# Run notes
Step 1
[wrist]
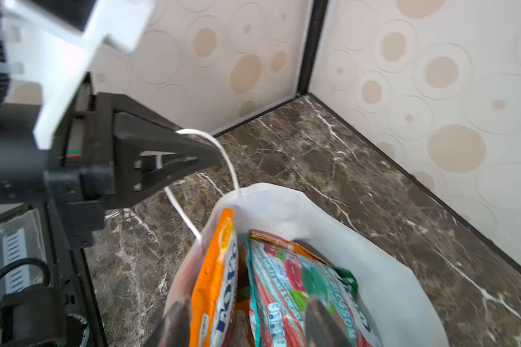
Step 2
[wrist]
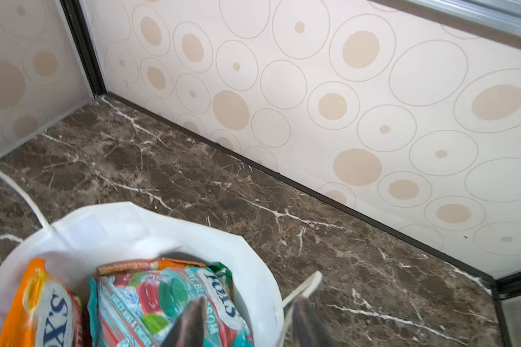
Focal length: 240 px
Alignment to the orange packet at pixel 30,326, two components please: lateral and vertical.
I'd say 168 mm left and 96 mm down.

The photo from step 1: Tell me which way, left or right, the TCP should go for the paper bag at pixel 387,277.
Looks like right.

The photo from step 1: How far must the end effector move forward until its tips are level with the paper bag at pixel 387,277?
The paper bag at pixel 387,277: 104 mm.

